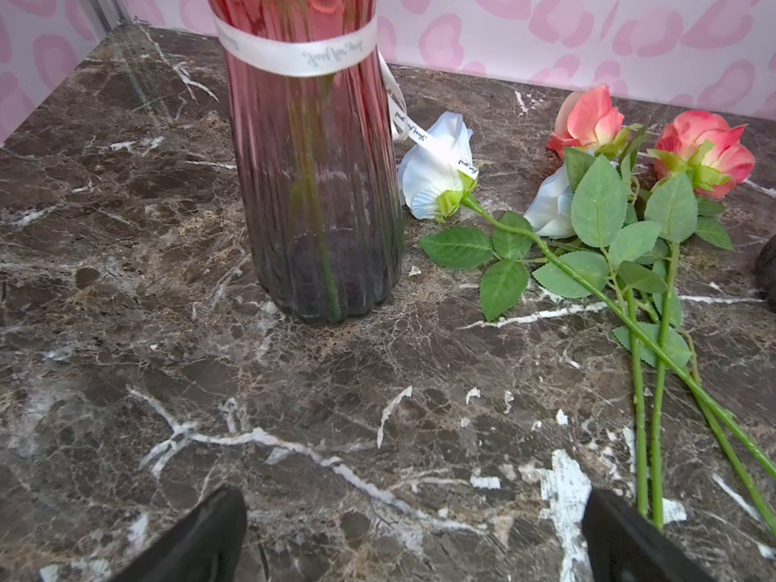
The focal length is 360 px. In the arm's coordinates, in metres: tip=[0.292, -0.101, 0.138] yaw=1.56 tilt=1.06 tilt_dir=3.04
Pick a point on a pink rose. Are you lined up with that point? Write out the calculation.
Pink rose: at (586, 126)
Going straight down, the gripper lands at: (378, 533)
Offset right in the picture ≈ 0.180 m
Offset up in the picture ≈ 0.308 m
Picture right, in the arm's axes = (cos(yaw), sin(yaw)) = (cos(1.56), sin(1.56)) = (0.011, 1.000)
Picture up, in the arm's axes = (-sin(yaw), cos(yaw)) = (-1.000, 0.011)
Move = offset right * picture right + offset up * picture up = 0.180 * (0.011, 1.000) + 0.308 * (-1.000, 0.011) = (-0.306, 0.183) m
Goal = tip + move = (0.292, -0.101) + (-0.306, 0.183) = (-0.014, 0.082) m
Length of the move = sqrt((-0.306)^2 + 0.183^2) = 0.357 m
Lined up (within 0.02 m)? 0.357 >= 0.02, so no
